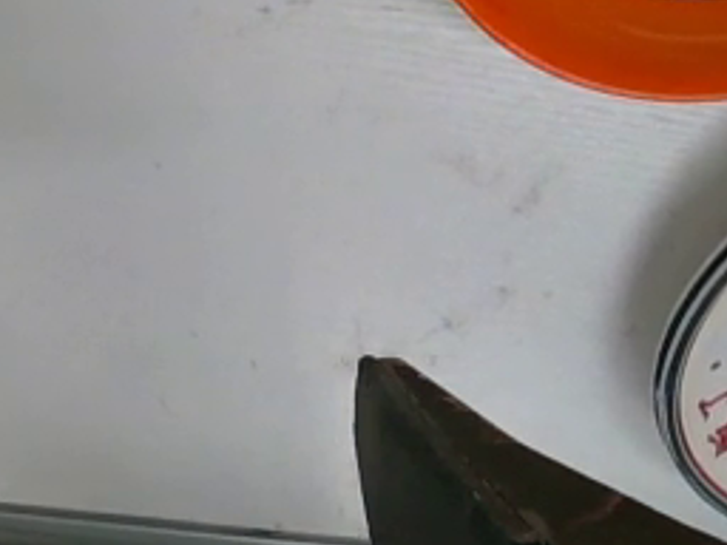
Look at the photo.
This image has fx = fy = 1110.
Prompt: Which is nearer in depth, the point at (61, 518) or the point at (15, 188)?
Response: the point at (15, 188)

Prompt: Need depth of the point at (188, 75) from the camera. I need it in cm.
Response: approx. 28.9 cm

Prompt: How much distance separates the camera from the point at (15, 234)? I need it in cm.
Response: approx. 31.7 cm

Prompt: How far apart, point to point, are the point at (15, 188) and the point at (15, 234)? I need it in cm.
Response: approx. 1.6 cm

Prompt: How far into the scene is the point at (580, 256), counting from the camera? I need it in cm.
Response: approx. 34.2 cm

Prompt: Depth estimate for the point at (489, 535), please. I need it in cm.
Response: approx. 8.9 cm

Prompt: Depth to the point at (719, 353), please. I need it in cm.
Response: approx. 34.3 cm

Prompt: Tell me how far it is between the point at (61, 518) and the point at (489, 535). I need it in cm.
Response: approx. 34.4 cm

